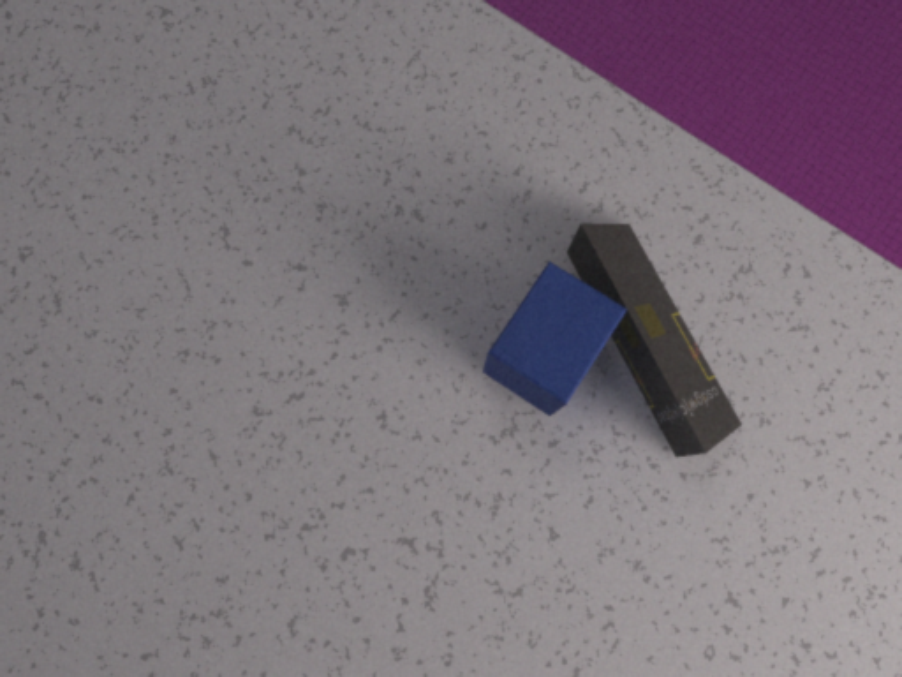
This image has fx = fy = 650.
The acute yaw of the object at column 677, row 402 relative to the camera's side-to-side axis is 65 deg.
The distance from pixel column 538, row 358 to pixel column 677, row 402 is 7 cm.
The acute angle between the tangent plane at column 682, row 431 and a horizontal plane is 89 deg.
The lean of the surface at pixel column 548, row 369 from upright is 90 deg.
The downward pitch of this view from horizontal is 77 deg.
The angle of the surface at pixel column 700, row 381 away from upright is 44 deg.
